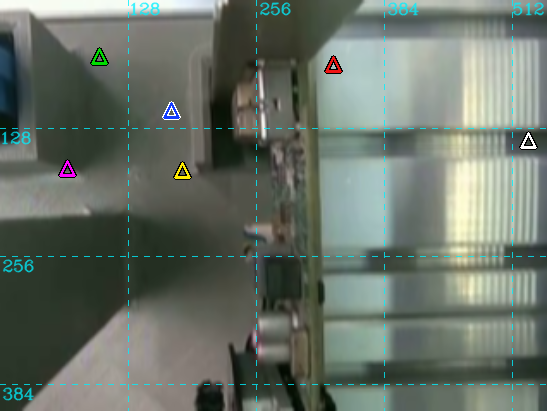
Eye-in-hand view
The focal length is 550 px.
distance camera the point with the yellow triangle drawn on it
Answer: 18.0 centimeters
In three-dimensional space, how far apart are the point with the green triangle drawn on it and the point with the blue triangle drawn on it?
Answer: 2.9 centimeters
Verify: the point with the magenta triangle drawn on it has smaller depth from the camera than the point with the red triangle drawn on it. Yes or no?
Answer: yes
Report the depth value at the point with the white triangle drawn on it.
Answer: 19.5 centimeters
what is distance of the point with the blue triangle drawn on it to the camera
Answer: 18.0 centimeters
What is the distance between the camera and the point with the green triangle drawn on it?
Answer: 17.8 centimeters
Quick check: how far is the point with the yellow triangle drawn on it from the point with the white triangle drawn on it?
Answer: 11.9 centimeters
